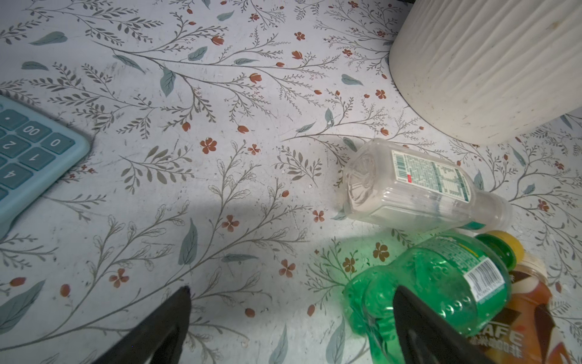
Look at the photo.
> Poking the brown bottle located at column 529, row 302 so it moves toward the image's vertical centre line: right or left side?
Right.
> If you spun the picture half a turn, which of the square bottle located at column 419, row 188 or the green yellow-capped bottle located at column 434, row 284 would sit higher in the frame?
The green yellow-capped bottle.
